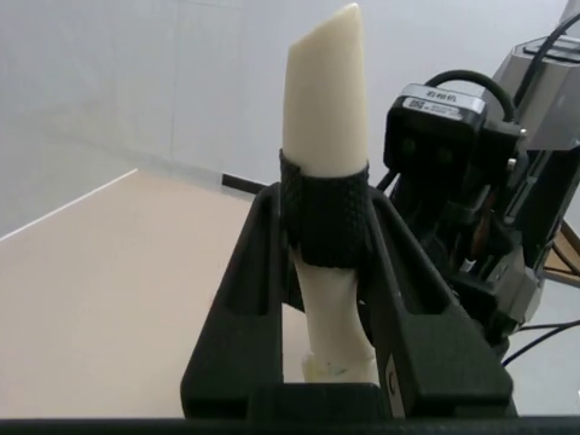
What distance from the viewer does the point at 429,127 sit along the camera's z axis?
217 mm

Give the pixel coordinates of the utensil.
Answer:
[325,97]

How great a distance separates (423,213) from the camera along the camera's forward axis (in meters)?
0.24

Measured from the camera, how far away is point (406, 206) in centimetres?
24.4

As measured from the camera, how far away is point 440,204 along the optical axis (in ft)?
0.79

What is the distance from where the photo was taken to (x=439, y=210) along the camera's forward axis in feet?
0.79

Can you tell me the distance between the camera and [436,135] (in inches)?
8.56
